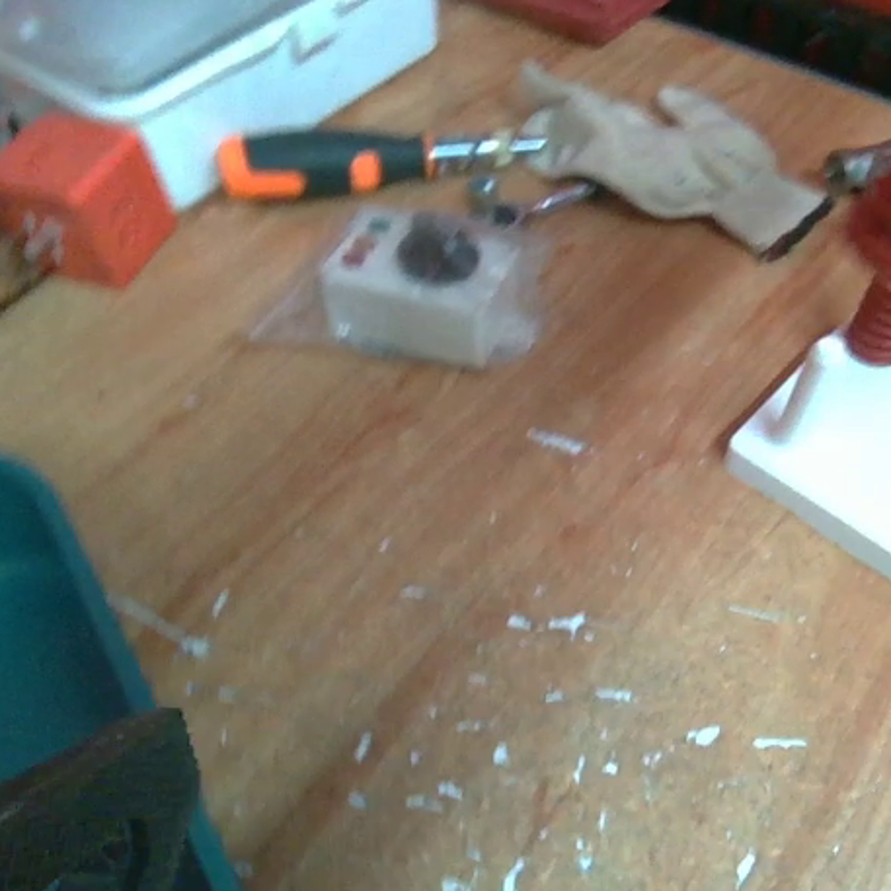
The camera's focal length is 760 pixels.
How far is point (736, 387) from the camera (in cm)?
37.2
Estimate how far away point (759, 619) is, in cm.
30.3
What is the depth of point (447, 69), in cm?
53.3
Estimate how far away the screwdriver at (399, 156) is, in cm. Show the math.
Actual size ≈ 18.8 cm
Opposite edges: (222, 171), (544, 144)
Size in the image = √((544 − 222)² + (171 − 144)²) = 323 px
Distance from the camera = focal length × actual size / size in the image = 760 × 18.8 / 323 = 44.2 cm
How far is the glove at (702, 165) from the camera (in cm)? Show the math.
Actual size ≈ 20.4 cm
Opposite edges: (524, 97), (825, 212)
Size in the image = √((825 − 524)² + (212 − 97)²) = 322 px
Distance from the camera = focal length × actual size / size in the image = 760 × 20.4 / 322 = 48.1 cm
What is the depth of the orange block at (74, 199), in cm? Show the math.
Actual size ≈ 7.7 cm
Opposite edges: (33, 251), (130, 132)
Size in the image = √((130 − 33)² + (251 − 132)²) = 154 px
Distance from the camera = focal length × actual size / size in the image = 760 × 7.7 / 154 = 38.0 cm
